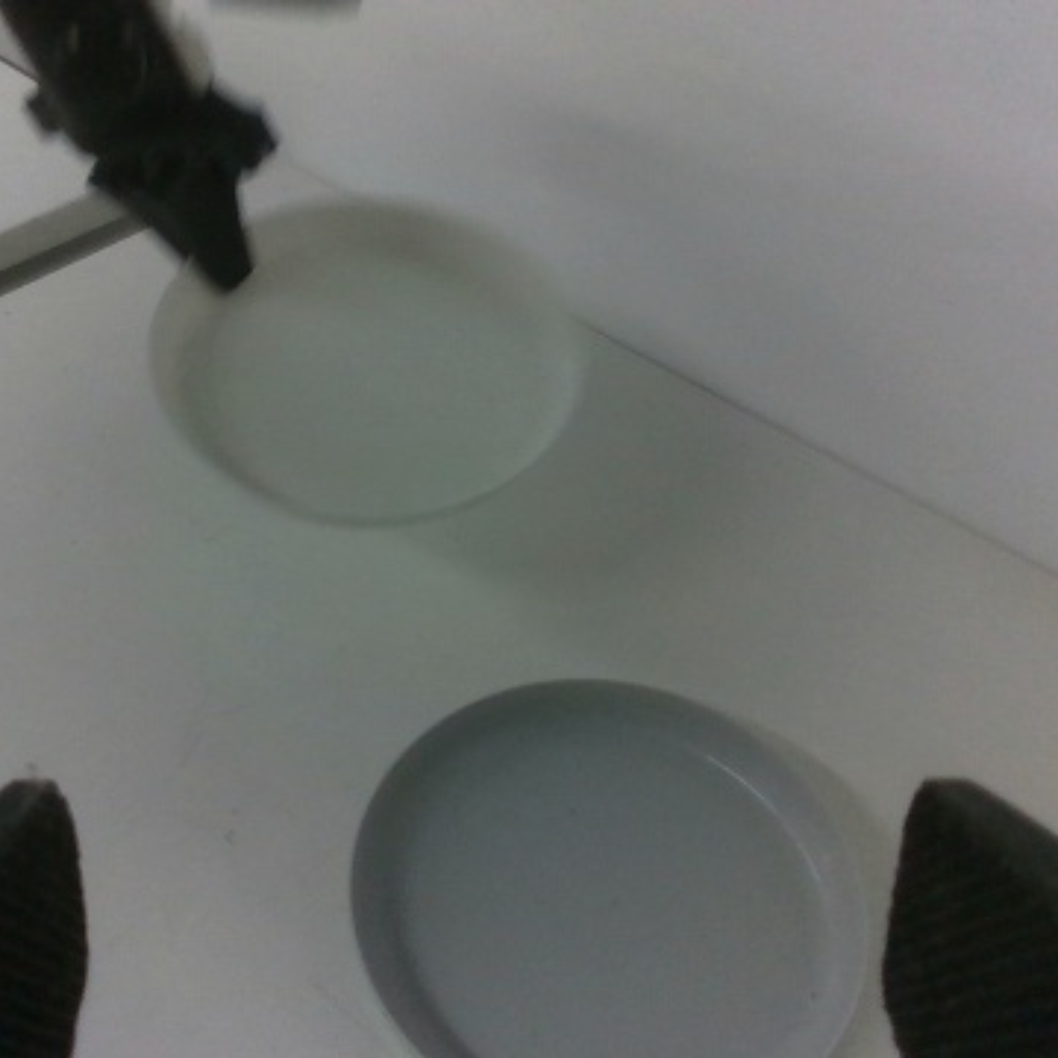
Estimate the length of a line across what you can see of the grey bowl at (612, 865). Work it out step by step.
Real size ≈ 19.8 cm
Edges: (354, 868), (877, 868)
Size in the image = 877 − 354 = 523 px
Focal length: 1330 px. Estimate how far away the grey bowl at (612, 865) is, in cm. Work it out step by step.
Depth = focal length × real size / size in the image = 1330 × 19.8 / 523 = 50.4 cm
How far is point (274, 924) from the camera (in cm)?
49.4
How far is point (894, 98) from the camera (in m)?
0.559
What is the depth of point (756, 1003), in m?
0.469
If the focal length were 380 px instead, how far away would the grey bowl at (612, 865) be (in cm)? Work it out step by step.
Depth = focal length × real size / size in the image = 380 × 19.8 / 523 = 14.4 cm
